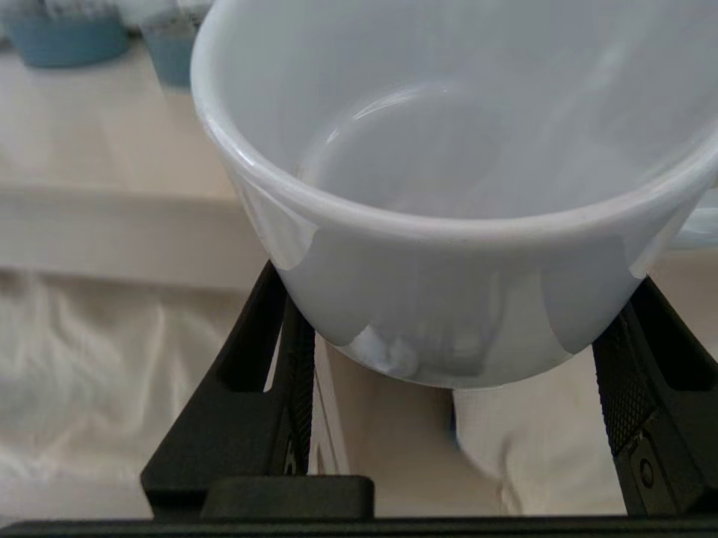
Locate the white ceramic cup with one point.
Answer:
(452, 225)

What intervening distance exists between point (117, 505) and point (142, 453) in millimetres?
215

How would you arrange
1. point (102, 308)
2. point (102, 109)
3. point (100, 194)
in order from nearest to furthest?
point (100, 194) < point (102, 109) < point (102, 308)

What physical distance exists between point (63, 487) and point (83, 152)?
0.691m

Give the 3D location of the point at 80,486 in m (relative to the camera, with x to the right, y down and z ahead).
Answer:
(-0.451, 0.355, 0.841)

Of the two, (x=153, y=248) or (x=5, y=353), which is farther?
(x=5, y=353)

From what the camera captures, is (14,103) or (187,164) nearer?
(187,164)

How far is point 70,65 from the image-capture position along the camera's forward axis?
587 mm

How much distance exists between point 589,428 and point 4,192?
645mm

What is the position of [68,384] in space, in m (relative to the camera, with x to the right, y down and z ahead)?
(-0.436, 0.175, 0.783)

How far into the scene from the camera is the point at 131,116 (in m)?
0.483

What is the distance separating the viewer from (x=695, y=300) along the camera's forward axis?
0.327 metres

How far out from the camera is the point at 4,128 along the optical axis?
0.477 metres

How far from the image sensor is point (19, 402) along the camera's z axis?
0.816 metres

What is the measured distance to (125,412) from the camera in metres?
0.754

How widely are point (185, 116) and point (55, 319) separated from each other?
1.393 ft

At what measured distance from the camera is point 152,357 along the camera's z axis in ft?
2.288

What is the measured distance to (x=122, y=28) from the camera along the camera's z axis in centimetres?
61.6
